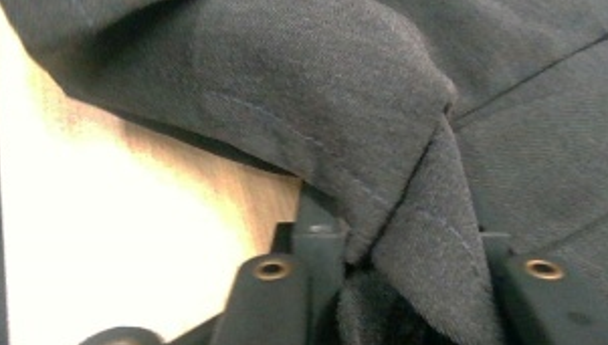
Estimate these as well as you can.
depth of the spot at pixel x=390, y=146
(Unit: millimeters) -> Somewhere near 82 millimeters.
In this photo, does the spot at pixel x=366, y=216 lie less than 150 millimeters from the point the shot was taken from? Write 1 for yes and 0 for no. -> 1
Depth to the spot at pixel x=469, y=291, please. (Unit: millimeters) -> The spot at pixel x=469, y=291 sits about 70 millimeters away.
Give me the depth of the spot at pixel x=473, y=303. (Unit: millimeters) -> 69 millimeters, roughly.
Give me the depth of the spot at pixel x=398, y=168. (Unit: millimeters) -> That's 82 millimeters.
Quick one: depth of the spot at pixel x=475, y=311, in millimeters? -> That's 69 millimeters.
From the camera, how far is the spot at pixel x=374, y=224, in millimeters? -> About 82 millimeters from the camera.
